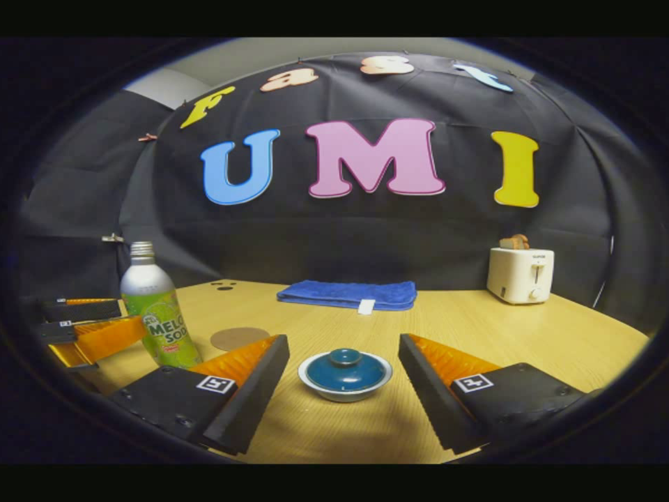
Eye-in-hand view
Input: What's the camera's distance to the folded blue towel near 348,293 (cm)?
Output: roughly 52.1 centimetres
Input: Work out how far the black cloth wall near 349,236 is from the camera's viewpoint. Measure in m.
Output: roughly 0.581 metres
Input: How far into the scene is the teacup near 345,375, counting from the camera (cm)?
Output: roughly 14.2 centimetres
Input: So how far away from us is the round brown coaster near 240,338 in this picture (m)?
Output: roughly 0.285 metres
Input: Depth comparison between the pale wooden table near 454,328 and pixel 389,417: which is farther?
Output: the pale wooden table near 454,328
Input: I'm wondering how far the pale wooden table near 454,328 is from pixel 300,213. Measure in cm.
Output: roughly 50.4 centimetres
